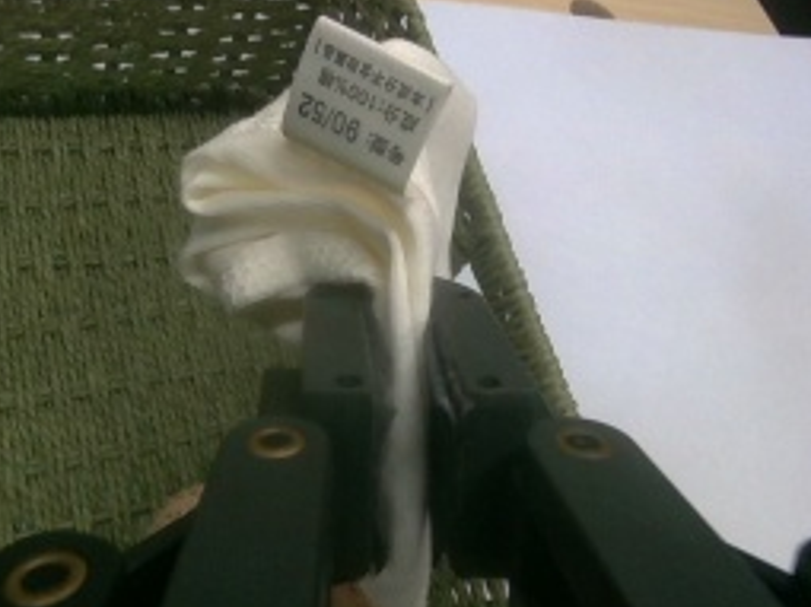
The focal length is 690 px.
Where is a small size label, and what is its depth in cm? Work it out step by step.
Position in the image: (367, 100)
Edge pixels: (335, 156), (387, 51)
Span in the image = √((387 - 335)² + (156 - 51)²) = 117 px
Real span ≈ 1.8 cm
Depth = focal length · real span / span in the image = 690 · 1.8 / 117 = 10.6 cm
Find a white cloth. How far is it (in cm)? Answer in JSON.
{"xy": [300, 224], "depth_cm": 10.9}
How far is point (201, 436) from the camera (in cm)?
26.5
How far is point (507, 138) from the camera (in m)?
0.415
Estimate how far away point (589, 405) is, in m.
0.356
